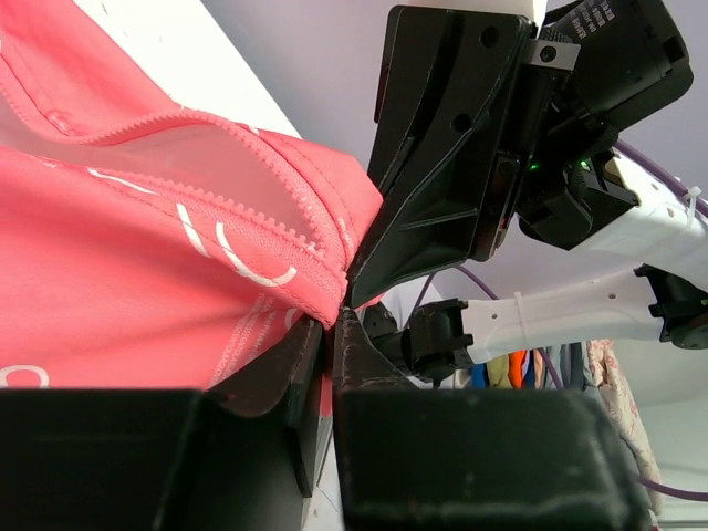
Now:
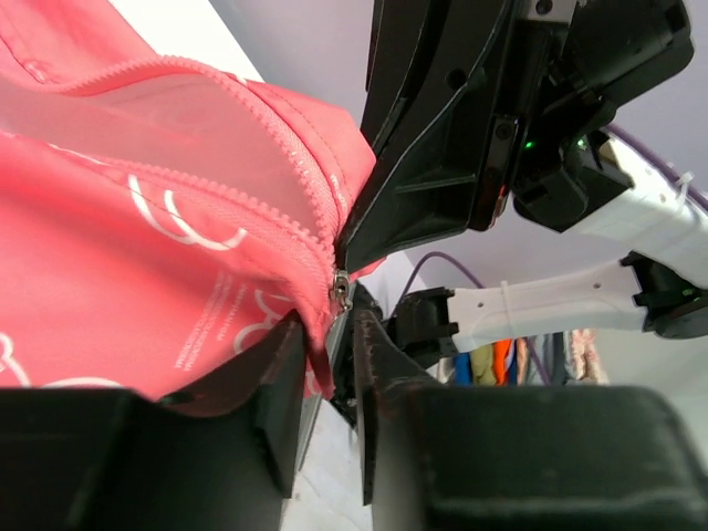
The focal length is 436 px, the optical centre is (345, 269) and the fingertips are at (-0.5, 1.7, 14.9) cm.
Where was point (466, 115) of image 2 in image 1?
[470, 153]
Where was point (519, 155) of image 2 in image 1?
[521, 185]
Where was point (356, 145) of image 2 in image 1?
[363, 188]
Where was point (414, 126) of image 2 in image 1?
[420, 167]
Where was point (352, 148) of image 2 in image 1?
[359, 191]
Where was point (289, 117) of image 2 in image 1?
[299, 165]
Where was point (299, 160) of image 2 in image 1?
[308, 206]
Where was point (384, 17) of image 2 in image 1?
[394, 56]
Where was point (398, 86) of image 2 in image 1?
[406, 127]
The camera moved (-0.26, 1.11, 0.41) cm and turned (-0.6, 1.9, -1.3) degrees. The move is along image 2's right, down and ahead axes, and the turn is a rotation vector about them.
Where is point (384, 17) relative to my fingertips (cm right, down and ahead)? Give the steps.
In image 1: (394, 56)
Lens distortion: small
Corrected for the turn = (394, 56) rotated by (0.6, -1.9, 1.3) degrees = (384, 52)
Parallax in y = 52 − 17 = 35 px
Pixels from centre = 52 − 269 = -217 px
Depth = (focal length × move down − pixels from centre × move ahead) ÷ parallax = (436 × 1.11 − (-217) × 0.41) ÷ 35 = (483.96 − (-88.97)) ÷ 35 = 572.93 ÷ 35 = 16.4 cm
Right of the camera = (x − centre x) × depth ÷ focal length = (384 − 345) × 16.4 ÷ 436 = 1.5 cm
Down from the camera = (y − centre y) × depth ÷ focal length = (17 − 269) × 16.4 ÷ 436 = -9.5 cm
Offset = (right, down, depth) − fingertips = (1.5, -9.5, 16.4) − (-0.5, 1.7, 14.9) = (2.0, -11.2, 1.5) cm
Between the fingers? no
